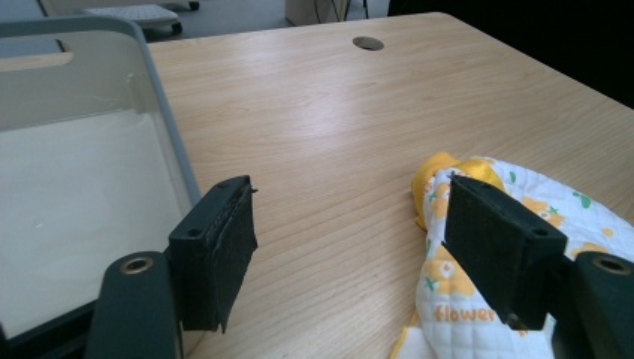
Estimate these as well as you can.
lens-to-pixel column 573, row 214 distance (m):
0.228
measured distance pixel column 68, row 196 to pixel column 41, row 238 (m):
0.037
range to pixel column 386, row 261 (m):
0.235
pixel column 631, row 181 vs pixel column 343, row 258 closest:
pixel column 343, row 258
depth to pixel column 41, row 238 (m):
0.218
